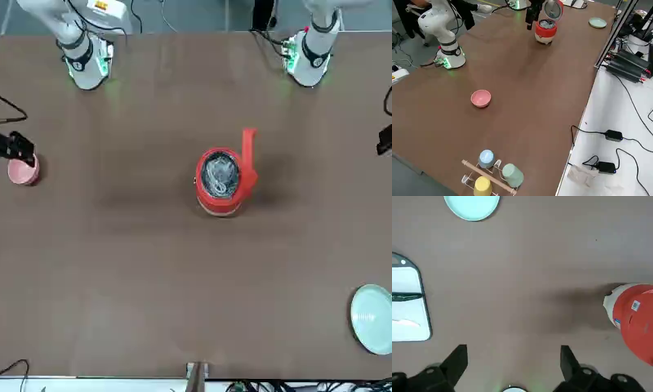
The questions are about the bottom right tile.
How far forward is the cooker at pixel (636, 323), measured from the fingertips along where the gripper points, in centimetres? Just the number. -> 25.7
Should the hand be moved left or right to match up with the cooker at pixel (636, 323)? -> right
